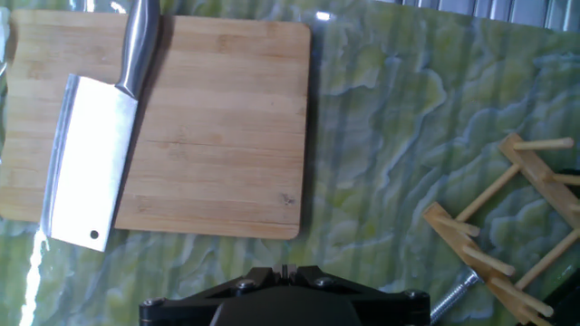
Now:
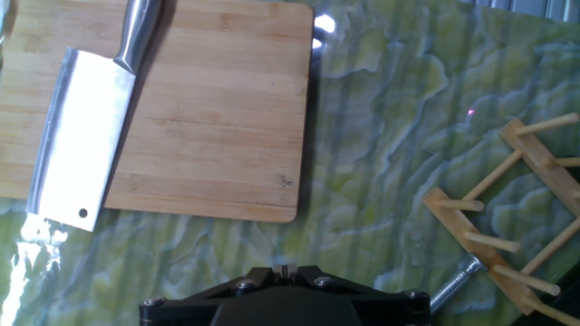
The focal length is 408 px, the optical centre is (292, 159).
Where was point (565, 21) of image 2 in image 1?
[564, 31]
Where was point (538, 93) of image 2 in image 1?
[537, 105]
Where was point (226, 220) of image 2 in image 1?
[231, 238]
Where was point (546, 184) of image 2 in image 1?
[543, 196]
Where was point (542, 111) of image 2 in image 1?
[540, 124]
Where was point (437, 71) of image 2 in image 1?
[435, 85]
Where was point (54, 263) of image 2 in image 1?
[69, 279]
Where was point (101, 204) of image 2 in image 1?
[111, 225]
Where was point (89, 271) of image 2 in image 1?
[102, 287]
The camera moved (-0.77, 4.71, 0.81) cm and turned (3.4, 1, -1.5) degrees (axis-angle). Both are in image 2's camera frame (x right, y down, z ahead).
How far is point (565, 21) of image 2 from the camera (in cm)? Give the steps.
In image 1: (564, 31)
Lens distortion: small
Corrected for the turn = (564, 31) rotated by (-3.4, -1, 1.5) degrees = (552, 65)
Parallax in y = 65 - 21 = 44 px
Pixels from centre = 65 - 159 = -94 px
Depth = (focal length * move down - pixels from centre * move ahead) / parallax = (408 * 4.71 - (-94) * 0.81) / 44 = (1921.68 - (-76.14)) / 44 = 1997.82 / 44 = 45.4 cm
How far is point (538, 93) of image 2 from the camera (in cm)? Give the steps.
In image 1: (537, 105)
Lens distortion: small
Corrected for the turn = (537, 105) rotated by (-3.4, -1, 1.5) degrees = (527, 136)
Parallax in y = 136 - 93 = 43 px
Pixels from centre = 136 - 159 = -23 px
Depth = (focal length * move down - pixels from centre * move ahead) / parallax = (408 * 4.71 - (-23) * 0.81) / 43 = (1921.68 - (-18.63)) / 43 = 1940.31 / 43 = 45.1 cm
